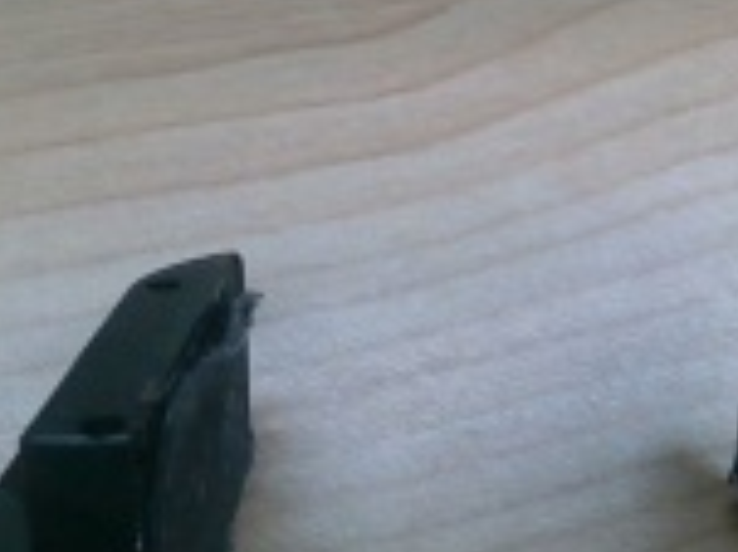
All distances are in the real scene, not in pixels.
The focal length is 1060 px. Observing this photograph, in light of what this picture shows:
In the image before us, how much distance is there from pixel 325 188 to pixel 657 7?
0.177 ft

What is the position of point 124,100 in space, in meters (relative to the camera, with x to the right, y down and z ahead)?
(-0.030, -0.022, 0.134)

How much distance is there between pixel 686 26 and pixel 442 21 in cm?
3.3

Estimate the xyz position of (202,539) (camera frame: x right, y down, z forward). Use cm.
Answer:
(-1.2, 2.0, 7.9)

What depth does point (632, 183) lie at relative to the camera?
0.422ft

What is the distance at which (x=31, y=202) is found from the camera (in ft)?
0.41

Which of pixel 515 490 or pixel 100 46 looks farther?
pixel 100 46

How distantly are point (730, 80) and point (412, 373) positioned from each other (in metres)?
0.06

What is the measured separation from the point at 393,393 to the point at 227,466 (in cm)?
3.2

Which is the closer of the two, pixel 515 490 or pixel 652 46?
pixel 515 490

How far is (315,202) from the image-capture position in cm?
12.6

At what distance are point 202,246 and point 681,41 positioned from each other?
6.9cm

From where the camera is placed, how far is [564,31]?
14.1 centimetres

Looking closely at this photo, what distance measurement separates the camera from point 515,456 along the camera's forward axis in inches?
4.37

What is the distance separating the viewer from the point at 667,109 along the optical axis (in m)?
0.13

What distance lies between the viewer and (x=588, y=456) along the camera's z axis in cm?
11.1

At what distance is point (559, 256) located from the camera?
12.3 cm

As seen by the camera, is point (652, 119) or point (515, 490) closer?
point (515, 490)

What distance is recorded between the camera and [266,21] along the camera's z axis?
0.14 metres

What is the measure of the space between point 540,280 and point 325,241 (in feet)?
0.08

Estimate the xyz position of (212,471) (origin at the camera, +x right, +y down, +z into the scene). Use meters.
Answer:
(-0.012, 0.015, 0.082)
